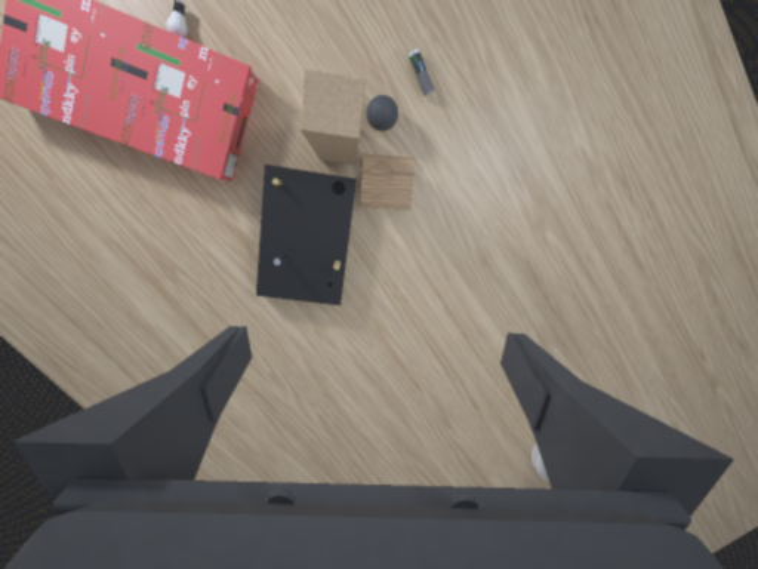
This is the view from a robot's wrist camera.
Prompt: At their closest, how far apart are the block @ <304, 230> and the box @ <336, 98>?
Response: 2 centimetres.

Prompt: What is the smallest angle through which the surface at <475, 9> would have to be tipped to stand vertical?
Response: 90 degrees.

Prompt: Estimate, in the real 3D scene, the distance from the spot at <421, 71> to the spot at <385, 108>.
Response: 7 centimetres.

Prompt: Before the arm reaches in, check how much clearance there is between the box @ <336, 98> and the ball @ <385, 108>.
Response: 1 centimetre.

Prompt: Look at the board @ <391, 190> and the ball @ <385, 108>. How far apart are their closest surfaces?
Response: 3 centimetres.

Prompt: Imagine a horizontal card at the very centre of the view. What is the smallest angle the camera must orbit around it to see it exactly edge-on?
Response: 76 degrees.

